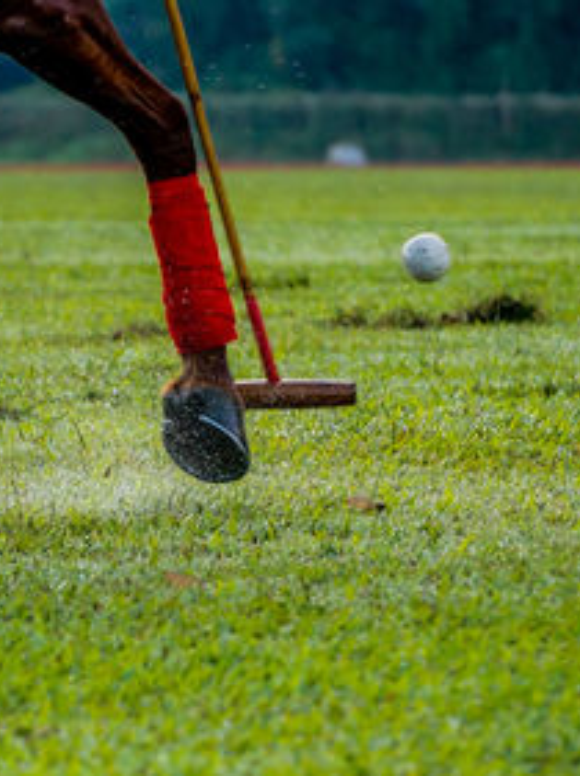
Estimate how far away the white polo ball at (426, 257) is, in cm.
2056.2
